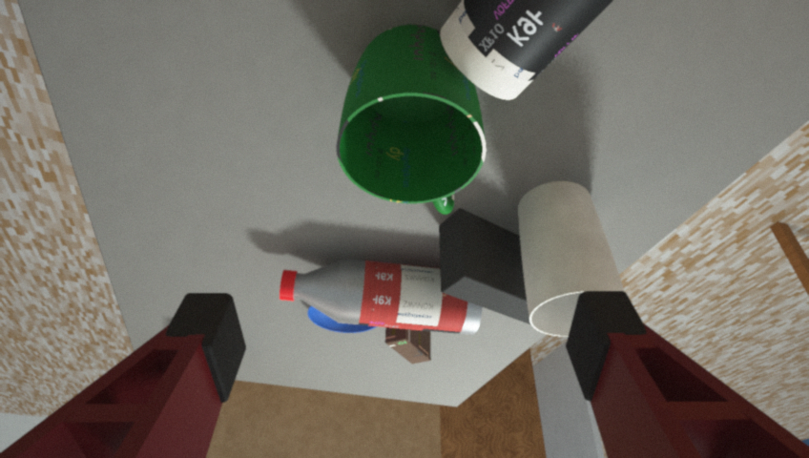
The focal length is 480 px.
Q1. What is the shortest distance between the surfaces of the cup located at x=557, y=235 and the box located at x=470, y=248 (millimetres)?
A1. 13

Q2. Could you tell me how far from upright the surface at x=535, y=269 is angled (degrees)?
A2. 2

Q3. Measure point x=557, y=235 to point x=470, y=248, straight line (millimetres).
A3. 74

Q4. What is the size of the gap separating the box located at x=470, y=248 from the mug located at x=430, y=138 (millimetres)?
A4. 60

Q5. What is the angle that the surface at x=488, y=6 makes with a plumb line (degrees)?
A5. 34

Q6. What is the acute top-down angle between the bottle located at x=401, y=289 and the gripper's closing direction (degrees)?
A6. 9

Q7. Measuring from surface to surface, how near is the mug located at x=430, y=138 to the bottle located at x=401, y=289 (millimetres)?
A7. 132

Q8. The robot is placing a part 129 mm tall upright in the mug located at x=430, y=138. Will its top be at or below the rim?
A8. Nope.

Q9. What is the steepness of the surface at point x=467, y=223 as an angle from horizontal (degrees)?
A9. 90

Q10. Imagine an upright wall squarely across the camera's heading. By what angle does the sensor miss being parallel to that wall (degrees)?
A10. 38

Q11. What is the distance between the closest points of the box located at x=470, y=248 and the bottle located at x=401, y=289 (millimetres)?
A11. 23

